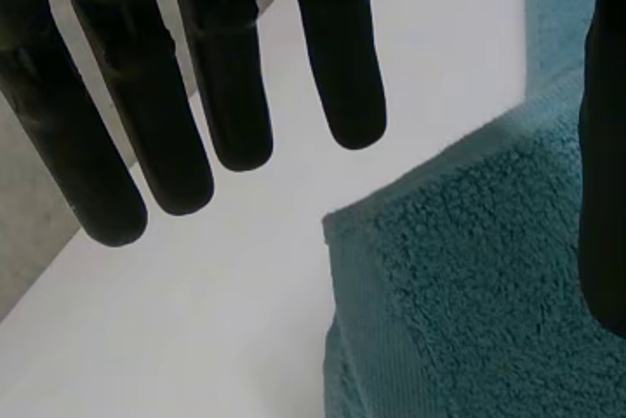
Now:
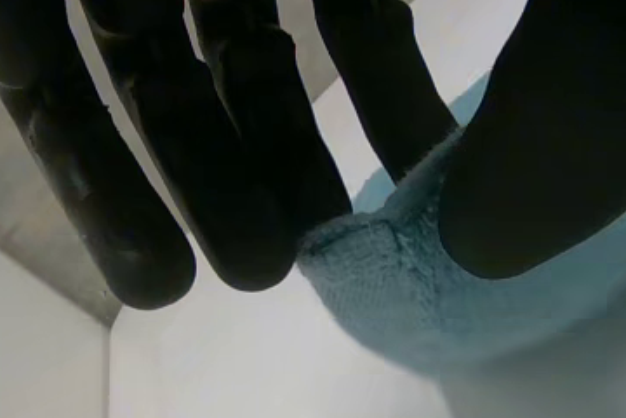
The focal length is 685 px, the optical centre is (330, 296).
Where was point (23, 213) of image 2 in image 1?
out of view
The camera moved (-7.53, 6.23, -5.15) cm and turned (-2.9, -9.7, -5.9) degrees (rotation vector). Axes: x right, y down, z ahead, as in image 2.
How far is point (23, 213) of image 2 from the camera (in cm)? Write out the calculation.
Match in image 1: out of view, so can't triangulate
Depth by eye ≈ 69.9 cm
